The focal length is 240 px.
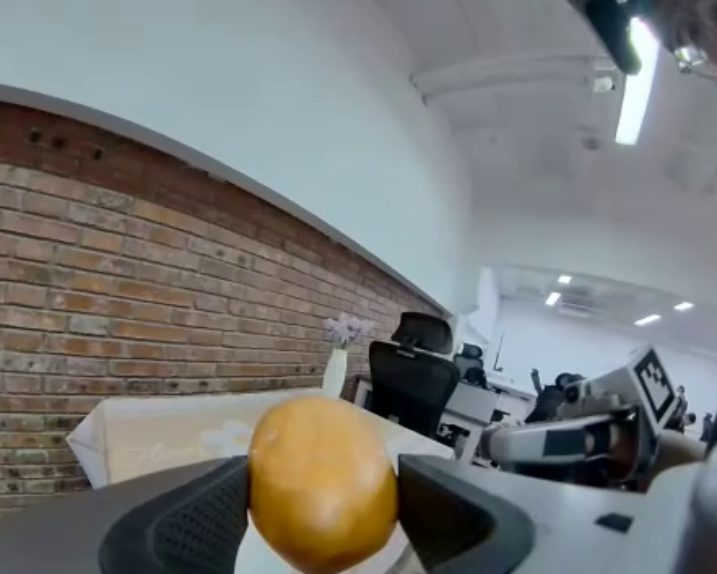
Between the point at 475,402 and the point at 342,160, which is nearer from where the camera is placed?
the point at 342,160

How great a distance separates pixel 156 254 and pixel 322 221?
619mm

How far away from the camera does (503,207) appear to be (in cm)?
292.2

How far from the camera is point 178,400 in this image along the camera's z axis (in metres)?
0.513

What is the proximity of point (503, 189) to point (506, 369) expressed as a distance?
15.861ft

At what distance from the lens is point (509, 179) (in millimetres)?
2904

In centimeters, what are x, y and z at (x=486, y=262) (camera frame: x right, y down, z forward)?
(153.0, -32.5, 287.0)

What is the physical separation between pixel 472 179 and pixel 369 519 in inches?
146.13

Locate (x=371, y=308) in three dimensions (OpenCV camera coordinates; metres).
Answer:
(0.086, 0.135, 1.599)

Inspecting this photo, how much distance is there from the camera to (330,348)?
1291 mm

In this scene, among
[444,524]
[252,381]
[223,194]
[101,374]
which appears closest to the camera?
[444,524]

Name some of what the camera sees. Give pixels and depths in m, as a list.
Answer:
- food (324, 482): 0.065 m

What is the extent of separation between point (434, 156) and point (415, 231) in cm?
77.3

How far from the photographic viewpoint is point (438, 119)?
2025 mm

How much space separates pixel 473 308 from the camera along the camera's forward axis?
9.458 ft

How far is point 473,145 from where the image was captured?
98.75 inches

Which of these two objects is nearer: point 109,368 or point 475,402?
point 109,368

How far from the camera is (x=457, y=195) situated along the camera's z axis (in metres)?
2.544
